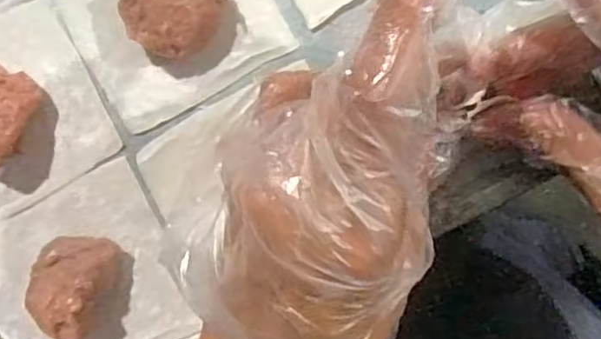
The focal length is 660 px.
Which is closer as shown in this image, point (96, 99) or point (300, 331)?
point (300, 331)

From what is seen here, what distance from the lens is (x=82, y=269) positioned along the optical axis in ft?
0.82

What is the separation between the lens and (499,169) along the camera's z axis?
265 millimetres

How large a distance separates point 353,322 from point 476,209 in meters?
0.10

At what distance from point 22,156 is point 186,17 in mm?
92

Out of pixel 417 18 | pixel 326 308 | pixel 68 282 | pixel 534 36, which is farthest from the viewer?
pixel 68 282

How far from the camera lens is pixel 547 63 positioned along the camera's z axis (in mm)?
213

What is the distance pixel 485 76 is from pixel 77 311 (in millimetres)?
170

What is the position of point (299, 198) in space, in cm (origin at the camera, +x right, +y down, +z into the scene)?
(-0.1, 0.7, 17.3)

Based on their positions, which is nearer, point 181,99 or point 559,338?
point 181,99

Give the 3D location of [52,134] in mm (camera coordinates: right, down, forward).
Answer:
(-104, -15, 268)

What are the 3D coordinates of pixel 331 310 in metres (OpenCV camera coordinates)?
(0.008, 0.039, 0.188)

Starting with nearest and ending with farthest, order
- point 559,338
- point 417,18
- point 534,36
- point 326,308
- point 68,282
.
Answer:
point 417,18 → point 326,308 → point 534,36 → point 68,282 → point 559,338

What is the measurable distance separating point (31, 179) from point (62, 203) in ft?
0.06

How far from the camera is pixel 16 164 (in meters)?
0.27

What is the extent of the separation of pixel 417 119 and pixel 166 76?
0.14 meters

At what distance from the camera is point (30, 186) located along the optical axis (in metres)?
0.27

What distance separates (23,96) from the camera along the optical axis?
252 mm

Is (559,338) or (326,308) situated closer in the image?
(326,308)

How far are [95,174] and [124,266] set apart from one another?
40mm

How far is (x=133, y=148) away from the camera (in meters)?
0.27

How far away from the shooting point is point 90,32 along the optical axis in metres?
0.27

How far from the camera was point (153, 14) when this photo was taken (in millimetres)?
246
